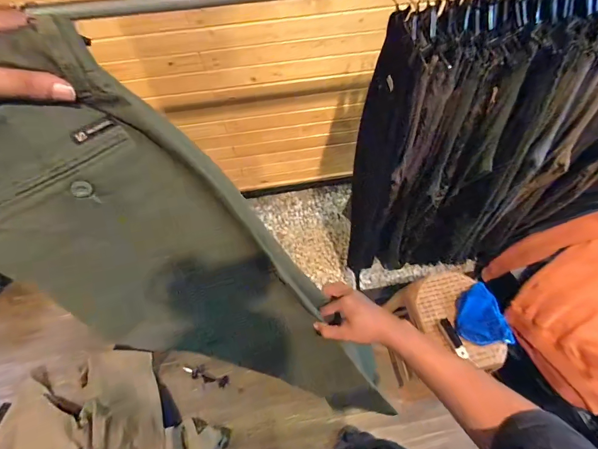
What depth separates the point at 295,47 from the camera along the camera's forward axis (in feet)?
3.547

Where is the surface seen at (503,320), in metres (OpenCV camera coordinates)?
(0.646, 0.301, 0.979)

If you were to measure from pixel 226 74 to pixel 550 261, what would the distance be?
53.14 inches

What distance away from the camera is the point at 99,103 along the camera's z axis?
0.945ft

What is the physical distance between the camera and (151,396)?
136.4 cm

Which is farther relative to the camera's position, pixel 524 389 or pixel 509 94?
pixel 524 389

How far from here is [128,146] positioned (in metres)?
0.318

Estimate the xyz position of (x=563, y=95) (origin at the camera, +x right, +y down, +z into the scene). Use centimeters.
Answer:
(61.6, -30.2, 69.3)

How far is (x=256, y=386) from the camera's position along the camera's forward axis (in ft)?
4.541

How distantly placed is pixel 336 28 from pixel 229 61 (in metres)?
0.378

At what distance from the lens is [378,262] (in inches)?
59.77

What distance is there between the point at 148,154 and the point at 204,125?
1043mm

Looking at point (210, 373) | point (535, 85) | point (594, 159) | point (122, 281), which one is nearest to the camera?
point (122, 281)

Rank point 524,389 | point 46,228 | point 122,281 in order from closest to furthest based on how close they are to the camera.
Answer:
1. point 46,228
2. point 122,281
3. point 524,389

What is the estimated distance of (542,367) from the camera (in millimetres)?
1009

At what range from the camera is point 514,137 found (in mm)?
796

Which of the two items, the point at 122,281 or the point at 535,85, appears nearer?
the point at 122,281

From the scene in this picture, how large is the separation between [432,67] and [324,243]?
3.515ft

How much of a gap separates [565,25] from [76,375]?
1991mm

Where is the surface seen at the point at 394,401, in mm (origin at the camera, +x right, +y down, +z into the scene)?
(400, 732, 1339)

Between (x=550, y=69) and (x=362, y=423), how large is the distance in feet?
4.433

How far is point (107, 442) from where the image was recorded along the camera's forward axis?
125.5 cm

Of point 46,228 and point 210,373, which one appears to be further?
point 210,373
